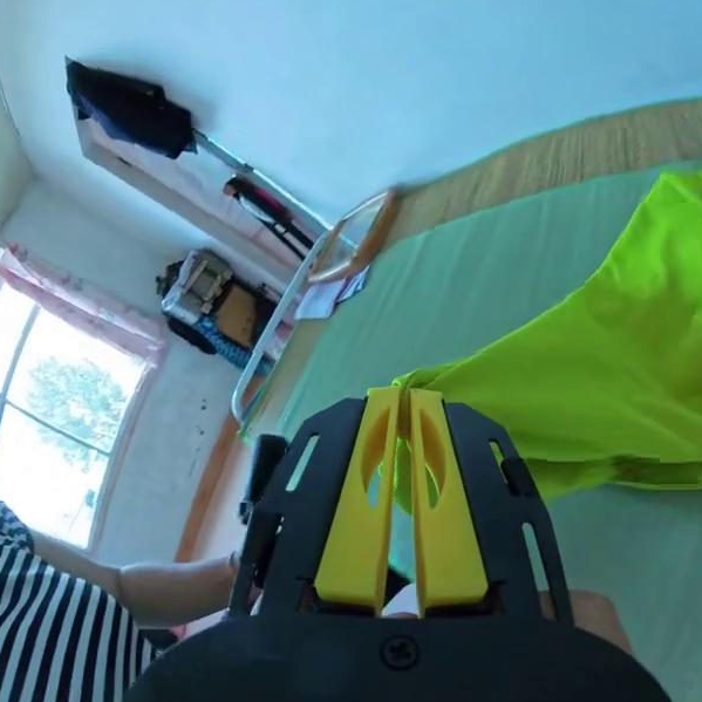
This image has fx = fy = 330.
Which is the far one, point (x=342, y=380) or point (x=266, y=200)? Point (x=266, y=200)
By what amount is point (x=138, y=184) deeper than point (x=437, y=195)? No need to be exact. 1.3 m
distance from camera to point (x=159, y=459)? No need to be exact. 3.8 m
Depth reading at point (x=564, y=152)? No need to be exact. 0.7 m
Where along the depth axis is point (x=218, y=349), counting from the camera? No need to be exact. 3.7 m
